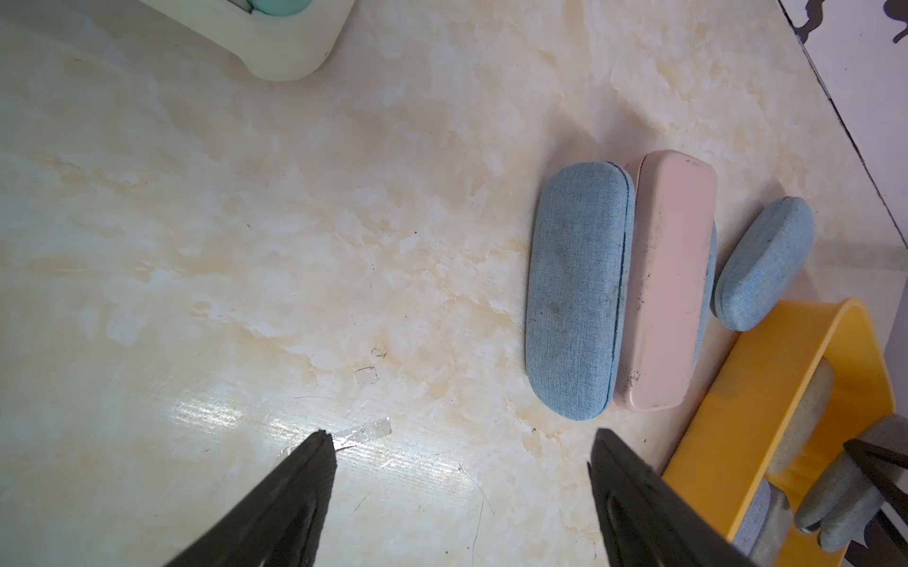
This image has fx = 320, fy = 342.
[request] If this photo were rotated 180 degrees, would the pink case at (676, 184) end up right of centre? Format: JSON
[reply] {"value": "no"}
[request] To drag the pink case at (676, 184) away from the centre of the photo, which way should it be pulled, left or right? Format: JSON
[reply] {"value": "right"}
